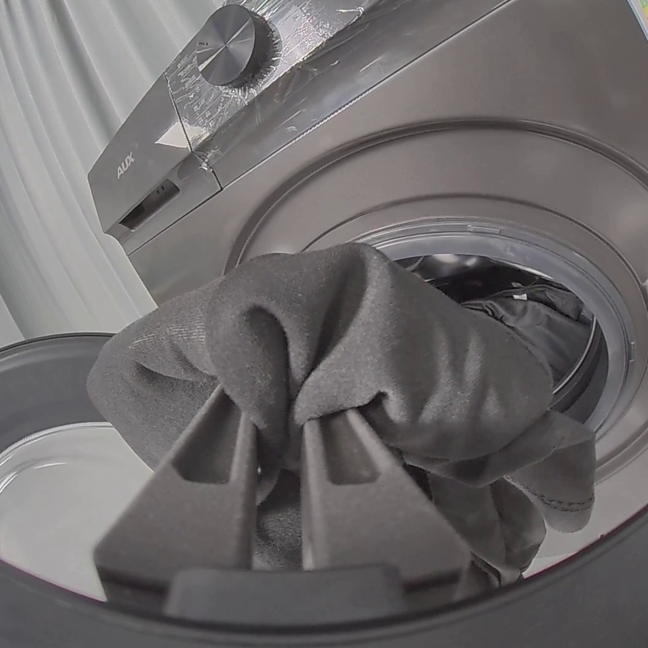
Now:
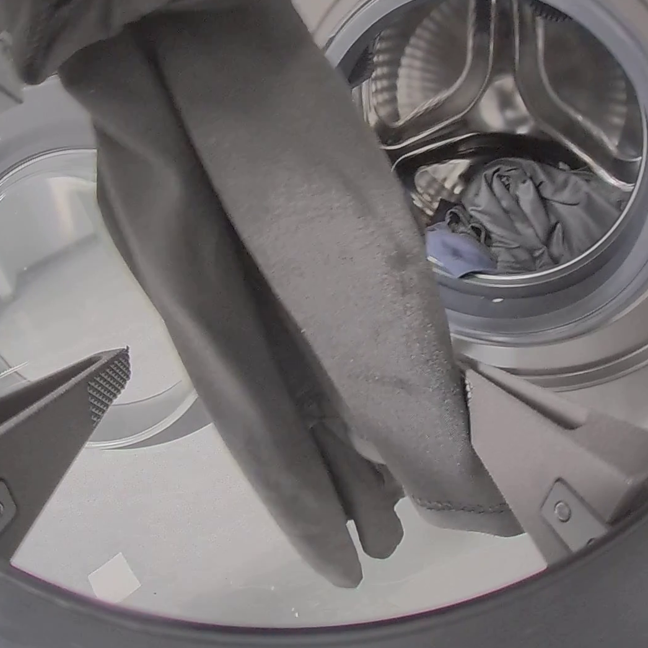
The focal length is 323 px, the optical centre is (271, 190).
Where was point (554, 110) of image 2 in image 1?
hidden
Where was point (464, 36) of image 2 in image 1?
hidden
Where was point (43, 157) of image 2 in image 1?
[32, 440]
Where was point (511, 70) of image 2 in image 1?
hidden
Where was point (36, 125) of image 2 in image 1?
[15, 410]
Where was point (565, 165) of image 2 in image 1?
[521, 283]
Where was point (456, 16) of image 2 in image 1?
hidden
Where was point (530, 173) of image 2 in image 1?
[493, 310]
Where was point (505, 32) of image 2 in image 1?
hidden
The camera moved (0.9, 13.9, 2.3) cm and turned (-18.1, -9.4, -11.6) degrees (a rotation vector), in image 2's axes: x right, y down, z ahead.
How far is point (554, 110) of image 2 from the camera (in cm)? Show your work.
Same point in image 1: hidden, so can't triangulate
Depth ≈ 35.3 cm
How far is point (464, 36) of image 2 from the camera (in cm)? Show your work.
Same point in image 1: hidden, so can't triangulate
Depth ≈ 41.0 cm
